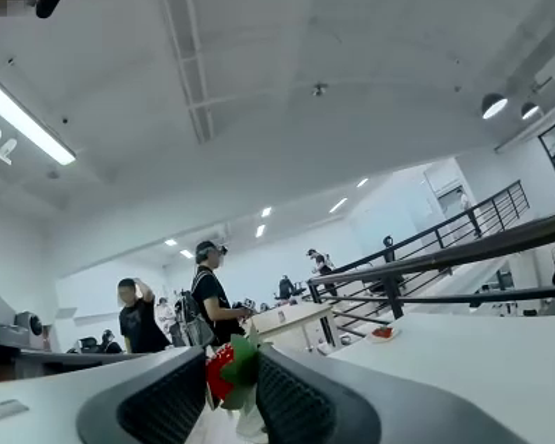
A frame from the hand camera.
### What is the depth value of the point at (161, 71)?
It's 1.78 metres away.

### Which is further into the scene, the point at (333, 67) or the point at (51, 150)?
The more distant is the point at (333, 67).

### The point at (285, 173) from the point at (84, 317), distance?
4.12 metres or so.

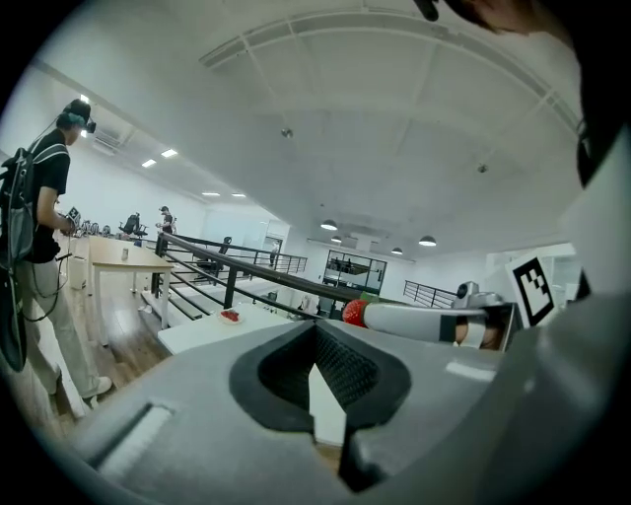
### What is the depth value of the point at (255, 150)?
It's 2.64 metres away.

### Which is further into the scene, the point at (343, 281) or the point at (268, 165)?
The more distant is the point at (343, 281).

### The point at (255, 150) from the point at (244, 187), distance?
0.83 metres or so.

